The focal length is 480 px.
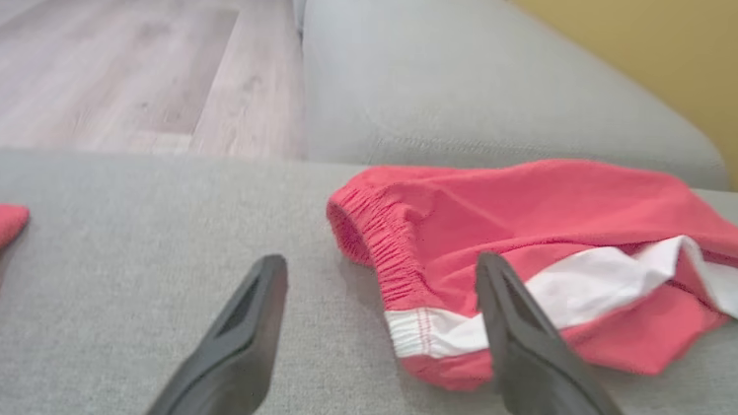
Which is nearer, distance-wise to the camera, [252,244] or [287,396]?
[287,396]

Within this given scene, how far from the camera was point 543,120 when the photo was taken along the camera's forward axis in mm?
613

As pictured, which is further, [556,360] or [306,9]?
[306,9]

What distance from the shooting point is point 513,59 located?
0.755 m

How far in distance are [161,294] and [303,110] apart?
118.6 cm

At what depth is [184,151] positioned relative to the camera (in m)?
1.102

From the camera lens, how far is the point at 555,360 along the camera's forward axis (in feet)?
0.241

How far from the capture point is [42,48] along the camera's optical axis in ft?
4.852

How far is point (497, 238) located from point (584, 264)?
53mm

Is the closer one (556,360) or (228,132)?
(556,360)

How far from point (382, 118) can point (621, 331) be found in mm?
413

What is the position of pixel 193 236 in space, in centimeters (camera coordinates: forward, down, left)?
(28.4, 1.7, 10.3)

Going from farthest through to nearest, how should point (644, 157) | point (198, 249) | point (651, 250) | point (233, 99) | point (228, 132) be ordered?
1. point (233, 99)
2. point (228, 132)
3. point (644, 157)
4. point (198, 249)
5. point (651, 250)

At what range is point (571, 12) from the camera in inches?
46.18

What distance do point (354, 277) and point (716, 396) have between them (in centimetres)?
19.5

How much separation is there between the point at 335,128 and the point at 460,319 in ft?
1.560

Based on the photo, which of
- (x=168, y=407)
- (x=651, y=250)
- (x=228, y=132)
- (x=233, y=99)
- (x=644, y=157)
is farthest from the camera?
(x=233, y=99)

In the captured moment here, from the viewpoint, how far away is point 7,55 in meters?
1.402

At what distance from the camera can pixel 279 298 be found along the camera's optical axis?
3.81 inches

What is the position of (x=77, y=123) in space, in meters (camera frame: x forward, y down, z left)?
(1.139, -0.196, 0.682)

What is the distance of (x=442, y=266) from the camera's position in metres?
0.245

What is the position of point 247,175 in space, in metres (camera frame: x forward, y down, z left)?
(0.361, -0.023, 0.090)

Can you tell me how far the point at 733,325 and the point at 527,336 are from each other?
0.915 feet
